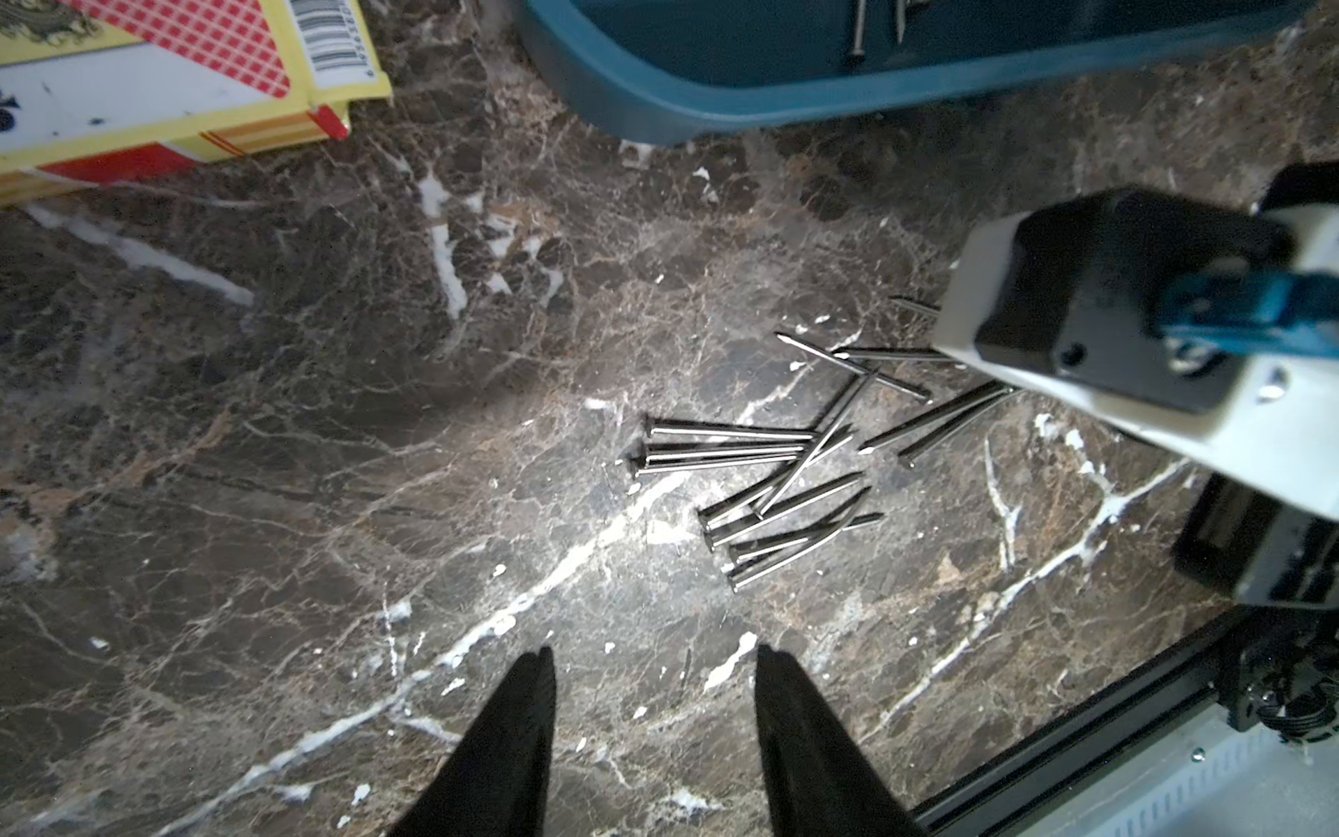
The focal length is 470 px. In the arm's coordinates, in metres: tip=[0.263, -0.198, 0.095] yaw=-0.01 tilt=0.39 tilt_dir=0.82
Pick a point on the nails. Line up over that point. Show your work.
Nails: at (724, 431)
Where the gripper would land: (598, 513)
Gap right in the picture ≈ 0.047 m
Gap up in the picture ≈ 0.026 m
Picture right, in the arm's axes = (cos(yaw), sin(yaw)) = (cos(-0.01), sin(-0.01)) = (1.000, -0.010)
Picture up, in the arm's axes = (-sin(yaw), cos(yaw)) = (0.010, 1.000)
Move = gap right × picture right + gap up × picture up = 0.047 × (1.000, -0.010) + 0.026 × (0.010, 1.000) = (0.047, 0.026) m
New position = tip + move = (0.263, -0.198) + (0.047, 0.026) = (0.310, -0.172) m
Length of the move = √(0.047² + 0.026²) = 0.054 m
Lined up already (within 0.02 m)? 0.054 ≥ 0.02, so no
